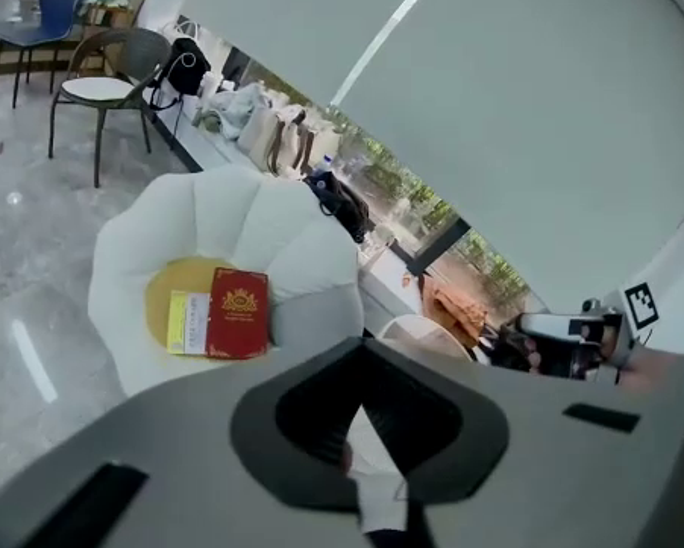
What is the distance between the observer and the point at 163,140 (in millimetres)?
1161

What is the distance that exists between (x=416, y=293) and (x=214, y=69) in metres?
1.857

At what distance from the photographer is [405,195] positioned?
4.554 ft

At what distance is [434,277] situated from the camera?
1.201m

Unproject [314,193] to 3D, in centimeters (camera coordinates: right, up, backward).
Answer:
(-9.8, 27.7, -76.3)

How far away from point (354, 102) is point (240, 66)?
0.913m

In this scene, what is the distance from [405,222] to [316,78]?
1016 mm

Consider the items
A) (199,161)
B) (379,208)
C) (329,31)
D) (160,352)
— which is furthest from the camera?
(379,208)

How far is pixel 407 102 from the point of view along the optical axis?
77.2 cm

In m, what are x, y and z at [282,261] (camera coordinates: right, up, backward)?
(-0.199, 0.038, -0.766)

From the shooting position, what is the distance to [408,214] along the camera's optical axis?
1446 mm

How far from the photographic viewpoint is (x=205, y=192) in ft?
2.289

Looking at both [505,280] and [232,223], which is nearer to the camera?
[232,223]

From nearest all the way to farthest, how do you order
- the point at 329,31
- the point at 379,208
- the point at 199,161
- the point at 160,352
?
1. the point at 160,352
2. the point at 329,31
3. the point at 199,161
4. the point at 379,208

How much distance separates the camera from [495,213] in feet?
2.814

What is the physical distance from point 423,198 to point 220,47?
167.3 cm

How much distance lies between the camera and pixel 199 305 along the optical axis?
2.170 ft

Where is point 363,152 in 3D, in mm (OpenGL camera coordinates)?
(131, 775, -1333)

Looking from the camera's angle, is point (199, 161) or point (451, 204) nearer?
point (451, 204)

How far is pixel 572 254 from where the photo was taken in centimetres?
79.0

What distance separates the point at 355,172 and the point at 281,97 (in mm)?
704

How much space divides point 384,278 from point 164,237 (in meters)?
0.862

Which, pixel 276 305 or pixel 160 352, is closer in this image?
pixel 160 352
